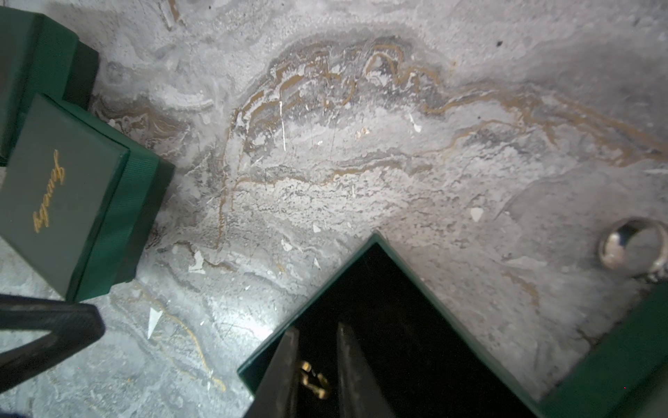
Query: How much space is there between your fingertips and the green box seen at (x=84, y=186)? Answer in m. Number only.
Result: 0.144
